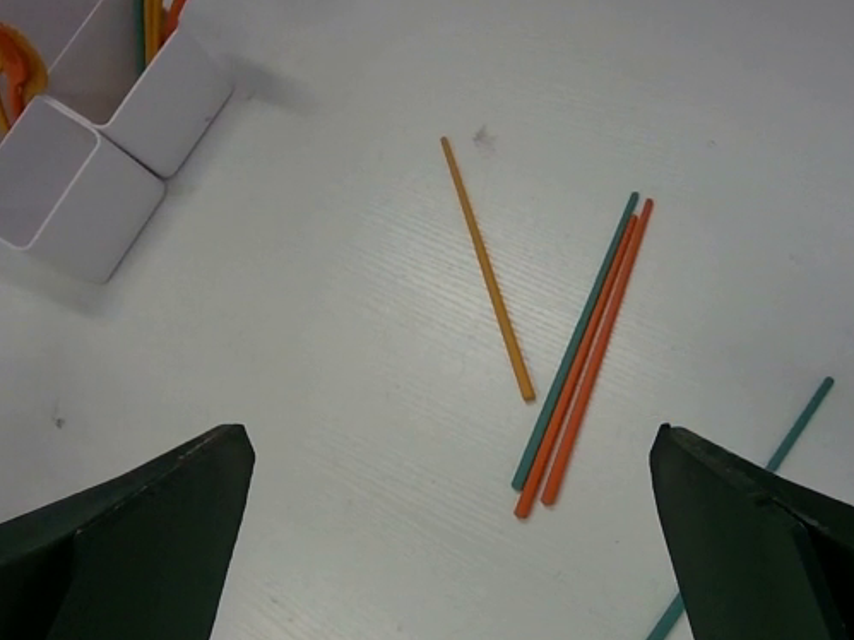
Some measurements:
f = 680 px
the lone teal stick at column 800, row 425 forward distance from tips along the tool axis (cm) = 11.3
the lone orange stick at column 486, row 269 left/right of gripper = right
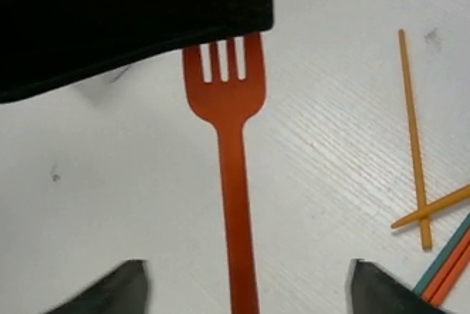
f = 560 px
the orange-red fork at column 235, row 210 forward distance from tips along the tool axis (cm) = 1.4
